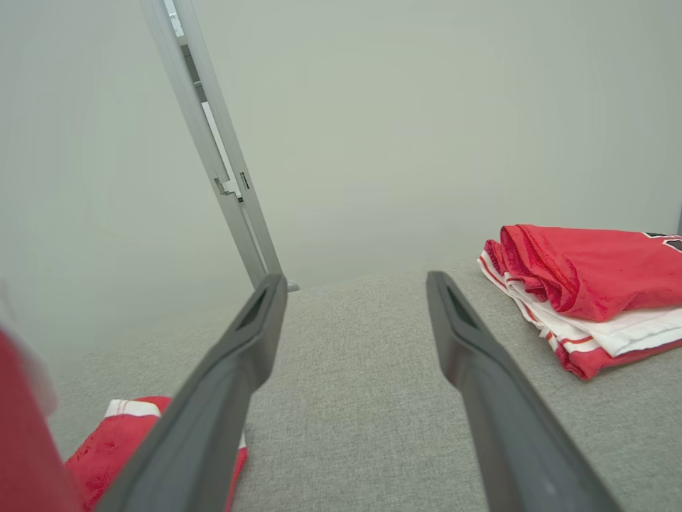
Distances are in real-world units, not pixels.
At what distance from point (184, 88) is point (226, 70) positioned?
0.287 ft

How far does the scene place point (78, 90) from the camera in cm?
64.0

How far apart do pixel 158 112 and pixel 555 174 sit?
80.0 centimetres

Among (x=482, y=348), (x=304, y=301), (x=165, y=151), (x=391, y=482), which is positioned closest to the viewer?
(x=482, y=348)

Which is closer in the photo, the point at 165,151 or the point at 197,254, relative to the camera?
the point at 165,151

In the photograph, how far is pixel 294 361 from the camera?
0.34 meters

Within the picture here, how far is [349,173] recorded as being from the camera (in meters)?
0.71

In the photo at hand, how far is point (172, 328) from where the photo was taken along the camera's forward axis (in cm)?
46.5

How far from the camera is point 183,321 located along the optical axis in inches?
18.88

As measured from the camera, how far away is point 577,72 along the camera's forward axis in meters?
0.64

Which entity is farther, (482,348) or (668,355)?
(668,355)

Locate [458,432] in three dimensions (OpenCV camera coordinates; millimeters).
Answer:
(79, 118, 233)

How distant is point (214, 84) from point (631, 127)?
0.82m

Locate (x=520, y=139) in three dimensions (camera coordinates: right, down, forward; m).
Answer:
(0.356, -0.232, 0.690)

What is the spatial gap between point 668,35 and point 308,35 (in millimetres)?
665

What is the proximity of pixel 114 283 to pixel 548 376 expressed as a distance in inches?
34.34

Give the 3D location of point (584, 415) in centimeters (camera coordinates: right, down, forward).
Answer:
(15.8, 10.4, 22.3)

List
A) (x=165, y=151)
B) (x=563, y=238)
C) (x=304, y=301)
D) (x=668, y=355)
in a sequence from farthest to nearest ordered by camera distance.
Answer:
(x=165, y=151)
(x=304, y=301)
(x=563, y=238)
(x=668, y=355)

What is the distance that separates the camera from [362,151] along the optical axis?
27.41 inches

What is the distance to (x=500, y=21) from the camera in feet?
1.99

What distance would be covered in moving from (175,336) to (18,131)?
0.59 m

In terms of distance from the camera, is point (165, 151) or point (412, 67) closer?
point (412, 67)

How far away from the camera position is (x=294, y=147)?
0.69 m
